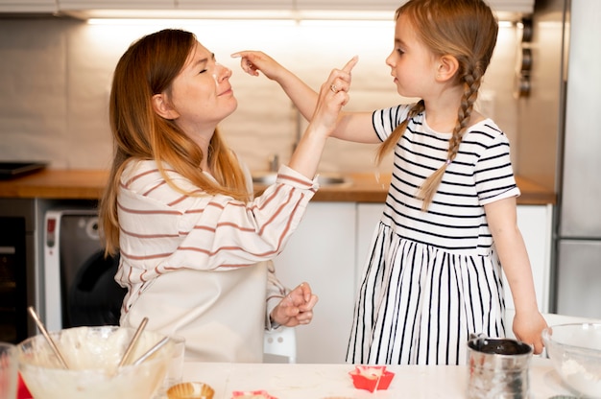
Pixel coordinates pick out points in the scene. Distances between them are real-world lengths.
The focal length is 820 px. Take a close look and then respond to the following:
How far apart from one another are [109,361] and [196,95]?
0.70 meters

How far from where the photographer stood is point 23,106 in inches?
130

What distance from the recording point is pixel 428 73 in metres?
1.69

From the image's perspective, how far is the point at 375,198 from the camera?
2.72m

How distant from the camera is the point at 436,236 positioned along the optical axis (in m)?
1.72

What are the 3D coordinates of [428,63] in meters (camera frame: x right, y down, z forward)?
(0.27, -0.28, 1.69)

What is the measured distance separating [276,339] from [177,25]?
178cm

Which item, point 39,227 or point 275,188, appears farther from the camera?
point 39,227

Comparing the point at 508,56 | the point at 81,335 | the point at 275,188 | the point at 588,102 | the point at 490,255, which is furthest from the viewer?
the point at 508,56

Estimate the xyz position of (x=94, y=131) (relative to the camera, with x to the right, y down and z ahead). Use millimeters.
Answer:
(-837, -275, 3318)

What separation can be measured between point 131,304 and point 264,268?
11.2 inches

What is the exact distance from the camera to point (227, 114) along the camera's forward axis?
5.64ft

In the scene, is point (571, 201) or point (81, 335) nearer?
point (81, 335)

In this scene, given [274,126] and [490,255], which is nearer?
[490,255]

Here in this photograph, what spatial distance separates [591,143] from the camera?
8.70ft

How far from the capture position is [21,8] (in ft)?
9.58

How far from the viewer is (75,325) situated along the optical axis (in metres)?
2.86

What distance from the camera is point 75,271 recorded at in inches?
111

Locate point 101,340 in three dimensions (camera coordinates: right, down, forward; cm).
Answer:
(-29, 20, 119)

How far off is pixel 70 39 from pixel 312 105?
67.2 inches

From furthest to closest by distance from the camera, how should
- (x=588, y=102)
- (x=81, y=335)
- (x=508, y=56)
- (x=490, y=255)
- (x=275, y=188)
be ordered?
1. (x=508, y=56)
2. (x=588, y=102)
3. (x=490, y=255)
4. (x=275, y=188)
5. (x=81, y=335)

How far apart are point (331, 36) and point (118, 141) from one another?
65.9 inches

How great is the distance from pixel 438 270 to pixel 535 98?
1.45 m
